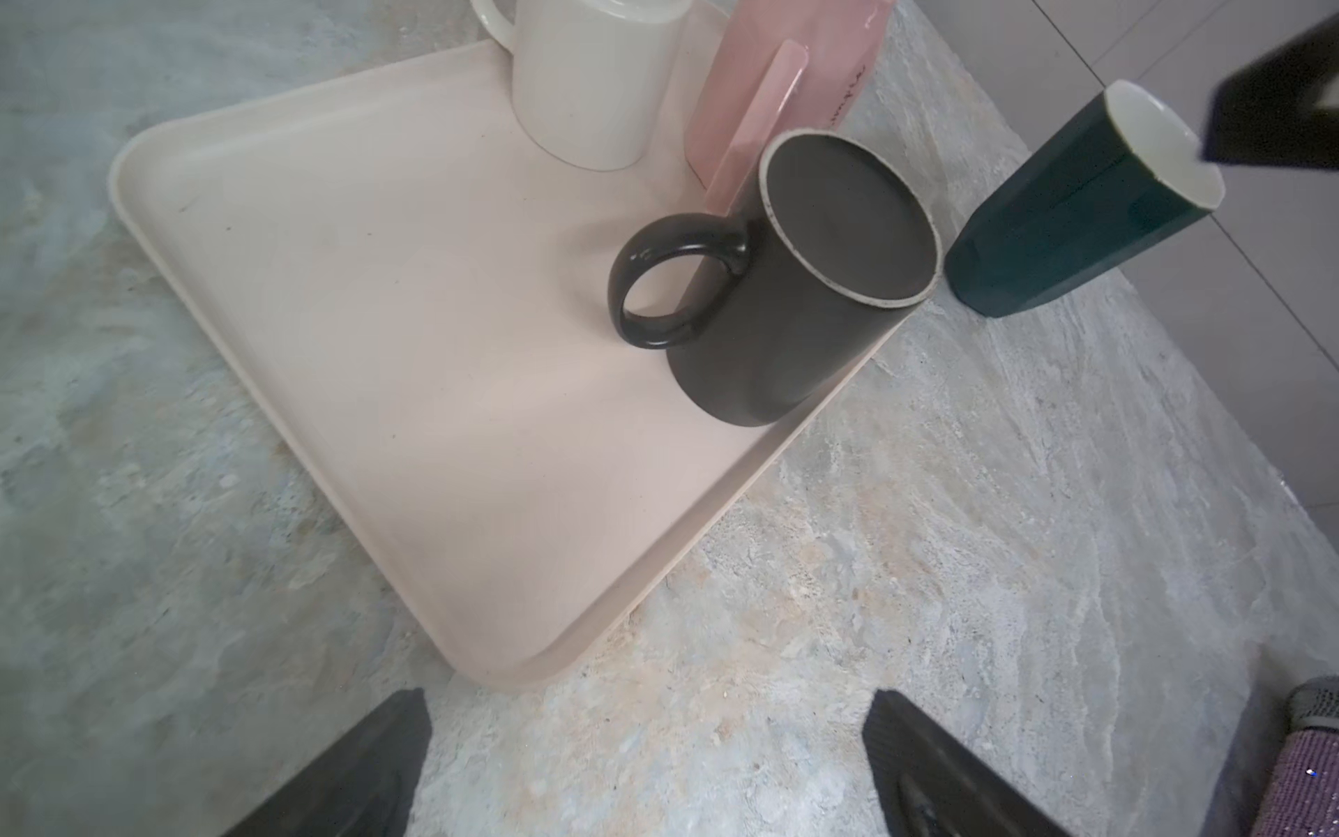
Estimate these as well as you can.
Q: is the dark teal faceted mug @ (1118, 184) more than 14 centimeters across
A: No
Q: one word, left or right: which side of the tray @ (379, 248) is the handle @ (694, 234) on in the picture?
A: Right
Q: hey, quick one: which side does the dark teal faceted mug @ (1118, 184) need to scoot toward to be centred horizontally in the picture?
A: Left
